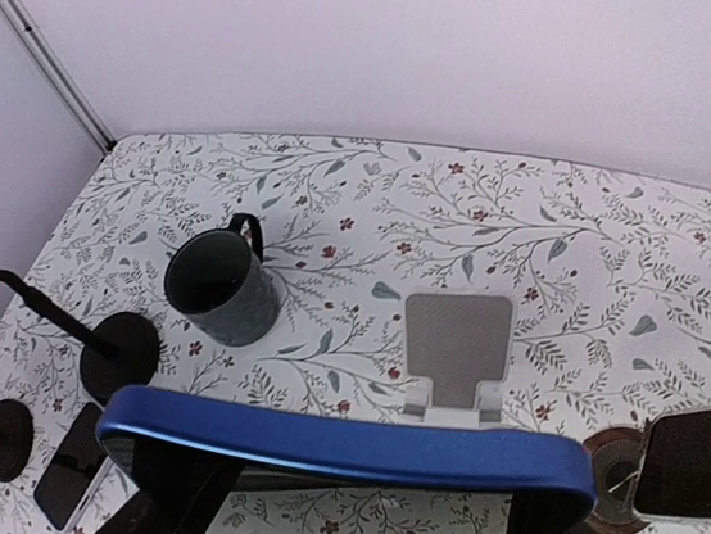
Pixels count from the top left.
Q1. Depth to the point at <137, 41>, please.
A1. 20.4 in

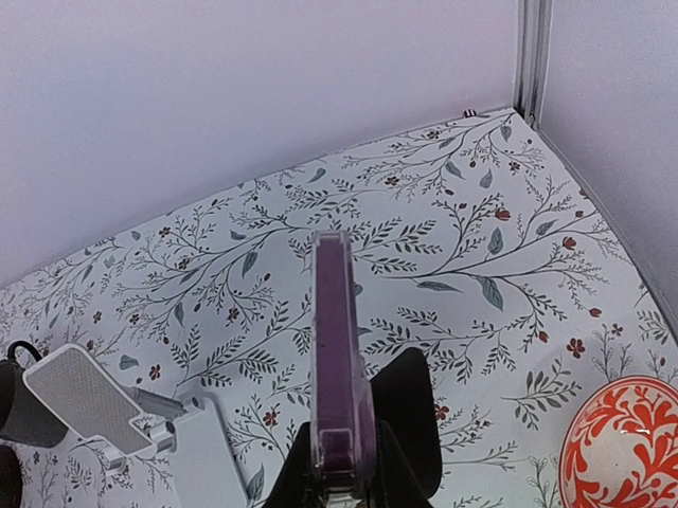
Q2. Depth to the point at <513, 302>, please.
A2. 11.3 in

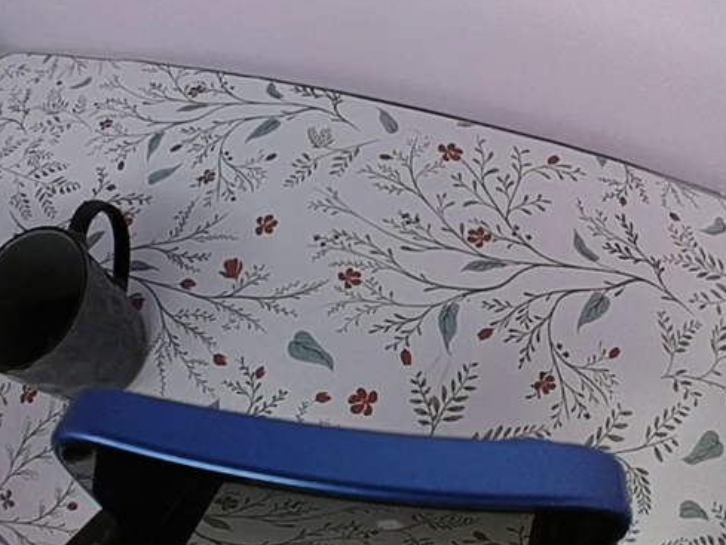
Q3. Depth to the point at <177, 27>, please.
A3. 16.3 in

